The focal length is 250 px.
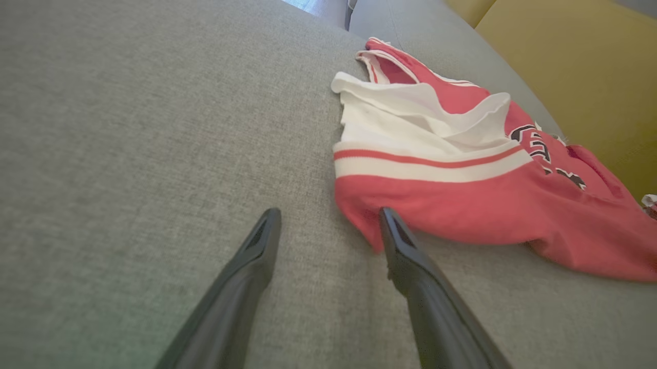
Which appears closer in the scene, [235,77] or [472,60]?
[235,77]

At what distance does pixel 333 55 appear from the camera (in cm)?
20.3

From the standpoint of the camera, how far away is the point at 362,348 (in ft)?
0.285

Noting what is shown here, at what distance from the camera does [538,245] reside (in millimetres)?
142

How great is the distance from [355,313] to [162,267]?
67mm

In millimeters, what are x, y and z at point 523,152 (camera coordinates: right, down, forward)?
(129, -28, 162)

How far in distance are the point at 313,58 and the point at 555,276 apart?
0.720ft

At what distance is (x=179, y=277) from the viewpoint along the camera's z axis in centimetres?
7.6

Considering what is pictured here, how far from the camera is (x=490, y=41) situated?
1127 millimetres

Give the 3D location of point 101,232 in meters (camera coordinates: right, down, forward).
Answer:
(-0.069, 0.012, 0.074)

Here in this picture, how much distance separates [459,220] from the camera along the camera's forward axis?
118mm

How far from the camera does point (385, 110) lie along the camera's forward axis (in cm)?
16.2

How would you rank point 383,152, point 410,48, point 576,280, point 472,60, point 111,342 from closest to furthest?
point 111,342
point 383,152
point 576,280
point 410,48
point 472,60

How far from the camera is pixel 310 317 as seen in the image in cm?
8.5

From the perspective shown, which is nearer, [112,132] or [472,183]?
[112,132]

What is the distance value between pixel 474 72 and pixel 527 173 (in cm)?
49.1

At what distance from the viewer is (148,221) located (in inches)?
3.18

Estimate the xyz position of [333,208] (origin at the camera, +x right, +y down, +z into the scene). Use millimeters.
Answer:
(3, 6, 113)

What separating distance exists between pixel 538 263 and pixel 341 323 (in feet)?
0.464

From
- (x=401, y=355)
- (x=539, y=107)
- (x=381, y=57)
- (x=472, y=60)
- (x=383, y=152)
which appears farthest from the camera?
(x=539, y=107)

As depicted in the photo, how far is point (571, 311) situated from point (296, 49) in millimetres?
248

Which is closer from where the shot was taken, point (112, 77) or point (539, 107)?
point (112, 77)
